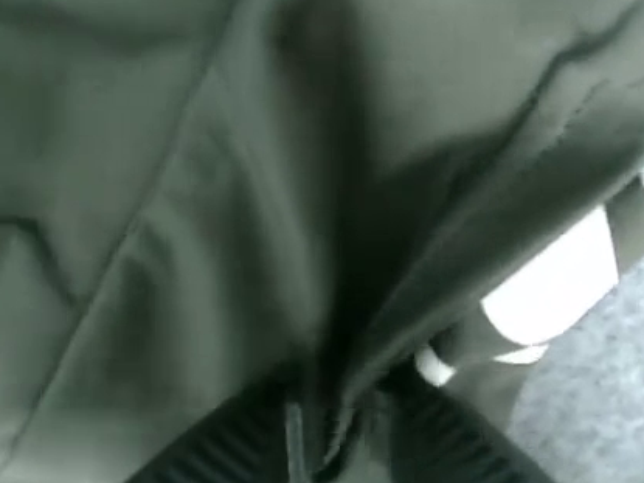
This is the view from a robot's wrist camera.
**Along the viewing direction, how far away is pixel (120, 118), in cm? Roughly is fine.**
11 cm, roughly.

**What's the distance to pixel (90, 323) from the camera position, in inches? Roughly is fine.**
Maybe 4 in.

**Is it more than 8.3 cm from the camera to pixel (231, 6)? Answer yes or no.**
Yes.

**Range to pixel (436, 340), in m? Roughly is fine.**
About 0.12 m.

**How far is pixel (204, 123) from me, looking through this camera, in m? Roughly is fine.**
About 0.11 m from the camera.

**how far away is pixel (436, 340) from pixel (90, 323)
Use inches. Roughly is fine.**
About 2 in.

